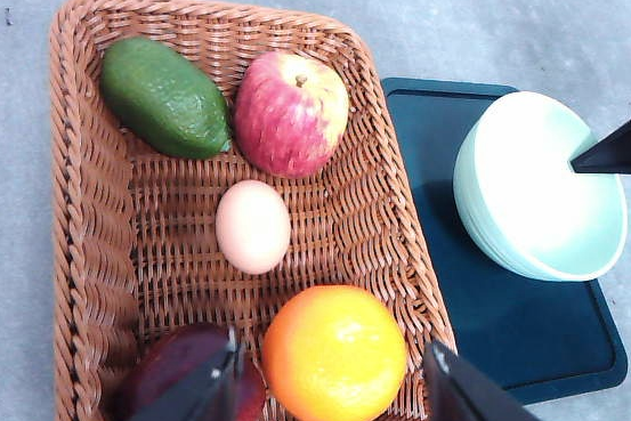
**Question:** Can the hand, opened 20 centimeters, get around the red apple?
**Answer:** Yes

**Question:** What's the distance to the wicker basket from the camera position, in centimetres? Tell me briefly.
**Answer:** Depth: 24.5 centimeters.

**Question:** Check which of the avocado and the bowl is farther from the camera. Tell me briefly.
**Answer:** Probably the bowl.

